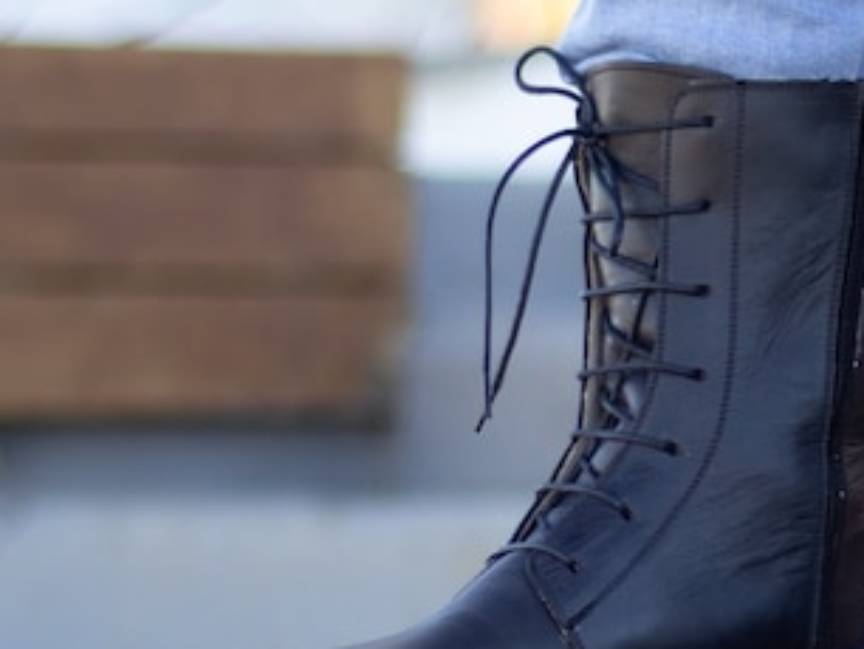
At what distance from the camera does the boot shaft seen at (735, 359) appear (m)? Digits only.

1.56

